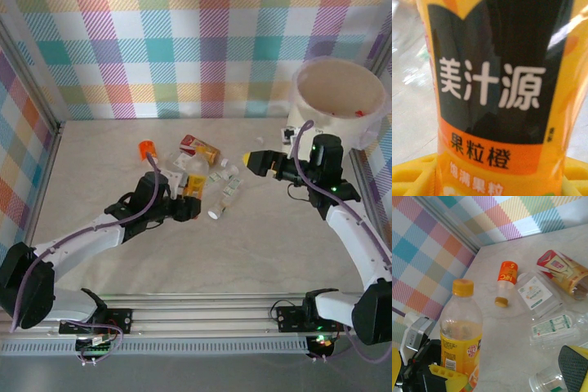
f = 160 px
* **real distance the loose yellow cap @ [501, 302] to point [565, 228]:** 32.2 cm
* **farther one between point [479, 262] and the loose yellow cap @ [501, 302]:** point [479, 262]
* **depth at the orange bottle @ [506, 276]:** 50.3 cm
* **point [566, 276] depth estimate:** 35.6 cm
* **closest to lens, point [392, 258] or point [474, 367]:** point [474, 367]
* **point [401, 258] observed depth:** 69.9 cm
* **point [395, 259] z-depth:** 68.4 cm
